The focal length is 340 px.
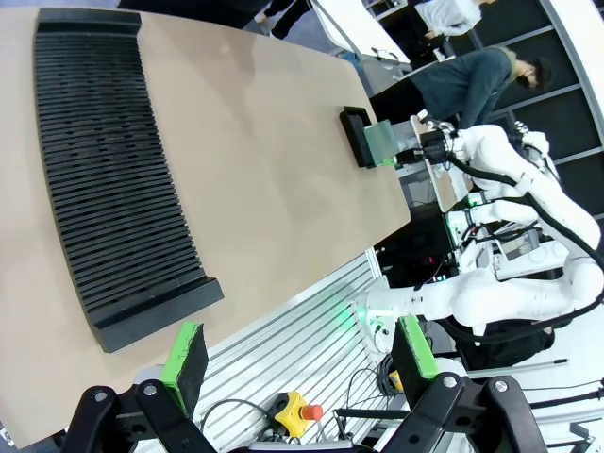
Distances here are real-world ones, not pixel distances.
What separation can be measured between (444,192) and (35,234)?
82.70 inches

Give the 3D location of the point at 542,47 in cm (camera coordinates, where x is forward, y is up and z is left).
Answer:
(317.5, 238.2, -311.4)

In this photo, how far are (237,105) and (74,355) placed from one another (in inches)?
20.55

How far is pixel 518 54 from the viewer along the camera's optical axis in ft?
11.296

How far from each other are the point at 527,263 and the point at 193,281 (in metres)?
4.788

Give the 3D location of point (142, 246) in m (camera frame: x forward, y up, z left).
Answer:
(0.407, -0.019, 0.203)

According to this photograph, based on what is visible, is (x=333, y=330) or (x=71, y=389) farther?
(x=333, y=330)

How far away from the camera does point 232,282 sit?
0.530 m

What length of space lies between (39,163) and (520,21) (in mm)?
5018

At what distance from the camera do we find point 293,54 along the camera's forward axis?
2.730ft

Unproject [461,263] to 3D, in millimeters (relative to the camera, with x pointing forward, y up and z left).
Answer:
(1979, -201, -1003)

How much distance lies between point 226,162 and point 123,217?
23.4 cm

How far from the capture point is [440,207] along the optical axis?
194.1 cm

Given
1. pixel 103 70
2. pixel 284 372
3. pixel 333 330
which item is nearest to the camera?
pixel 103 70

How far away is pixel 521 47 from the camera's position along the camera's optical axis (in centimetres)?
336.6

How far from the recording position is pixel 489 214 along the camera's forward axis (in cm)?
184.2

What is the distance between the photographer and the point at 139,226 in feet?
1.343

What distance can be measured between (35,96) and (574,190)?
5.244 meters

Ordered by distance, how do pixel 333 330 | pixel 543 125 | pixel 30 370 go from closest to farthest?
pixel 30 370 < pixel 333 330 < pixel 543 125

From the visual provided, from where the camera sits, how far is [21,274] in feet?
0.949

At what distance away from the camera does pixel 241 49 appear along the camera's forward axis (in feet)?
2.230

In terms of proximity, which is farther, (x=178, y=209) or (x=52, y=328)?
(x=178, y=209)

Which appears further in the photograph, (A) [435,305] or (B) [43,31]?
(A) [435,305]
